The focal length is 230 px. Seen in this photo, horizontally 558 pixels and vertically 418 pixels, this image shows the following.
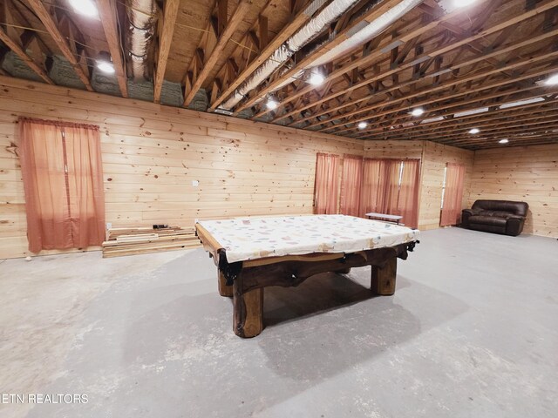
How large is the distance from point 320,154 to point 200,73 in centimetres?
384

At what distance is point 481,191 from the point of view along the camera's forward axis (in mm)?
7848

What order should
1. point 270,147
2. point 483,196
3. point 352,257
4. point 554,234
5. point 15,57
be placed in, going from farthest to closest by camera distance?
point 483,196 > point 554,234 > point 270,147 > point 15,57 > point 352,257

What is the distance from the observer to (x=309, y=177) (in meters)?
6.03

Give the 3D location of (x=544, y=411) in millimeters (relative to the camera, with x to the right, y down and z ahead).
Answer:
(1549, 1183, 1318)

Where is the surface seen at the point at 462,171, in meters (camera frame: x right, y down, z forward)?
(6.08, -1.26, 7.48)

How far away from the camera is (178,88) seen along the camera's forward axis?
4.28 meters

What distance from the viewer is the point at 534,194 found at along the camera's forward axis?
6699 mm

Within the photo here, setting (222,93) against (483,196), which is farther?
(483,196)

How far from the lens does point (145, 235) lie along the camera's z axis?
4043mm

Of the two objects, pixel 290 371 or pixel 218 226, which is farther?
pixel 218 226

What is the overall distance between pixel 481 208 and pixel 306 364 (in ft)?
28.5

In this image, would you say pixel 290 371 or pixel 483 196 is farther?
pixel 483 196

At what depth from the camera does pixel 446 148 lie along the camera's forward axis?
716cm

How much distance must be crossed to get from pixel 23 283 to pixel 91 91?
2.95 meters

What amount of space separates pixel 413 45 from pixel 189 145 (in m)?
3.89

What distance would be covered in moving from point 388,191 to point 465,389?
5.92 meters

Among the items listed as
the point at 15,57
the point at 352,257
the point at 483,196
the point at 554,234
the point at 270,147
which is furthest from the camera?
the point at 483,196

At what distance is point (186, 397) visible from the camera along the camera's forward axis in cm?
135

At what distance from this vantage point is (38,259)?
3.44 meters

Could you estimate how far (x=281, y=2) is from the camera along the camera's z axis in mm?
2084

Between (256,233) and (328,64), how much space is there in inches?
94.3

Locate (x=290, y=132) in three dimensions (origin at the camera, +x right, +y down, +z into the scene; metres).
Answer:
(0.29, -1.90, 5.64)
